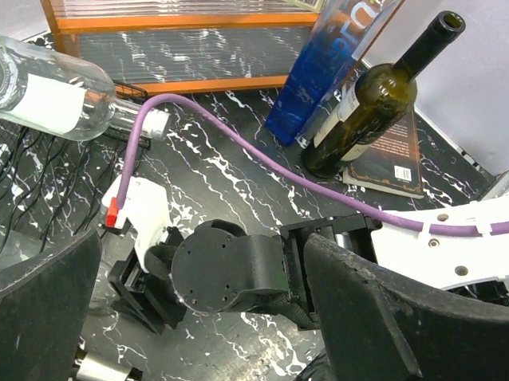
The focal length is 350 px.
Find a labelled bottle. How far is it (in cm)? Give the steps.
Pixel: (26, 84)
Endpoints: (33, 127), (56, 52)
Size in pixels = √((56 − 33)² + (127 − 52)²) = 78 px
Physical size ≈ 8.9 cm
Depth = focal length × physical size ÷ size in pixels = 350 × 8.9 ÷ 78 = 39.9 cm
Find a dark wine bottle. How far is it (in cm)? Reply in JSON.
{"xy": [376, 101], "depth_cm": 41.6}
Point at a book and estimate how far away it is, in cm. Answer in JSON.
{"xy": [384, 170], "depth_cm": 59.4}
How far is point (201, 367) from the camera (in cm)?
45.2
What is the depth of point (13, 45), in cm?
38.3
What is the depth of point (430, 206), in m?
0.594
